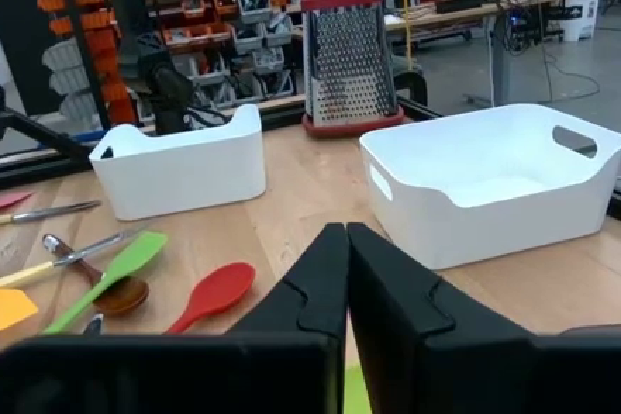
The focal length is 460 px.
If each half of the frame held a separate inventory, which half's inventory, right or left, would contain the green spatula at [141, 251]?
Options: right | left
left
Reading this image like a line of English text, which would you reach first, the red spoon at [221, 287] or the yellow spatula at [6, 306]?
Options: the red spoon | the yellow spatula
the yellow spatula
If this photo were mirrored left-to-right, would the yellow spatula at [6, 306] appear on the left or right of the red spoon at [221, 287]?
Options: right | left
right
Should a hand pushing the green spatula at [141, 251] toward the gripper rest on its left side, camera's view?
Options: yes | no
yes
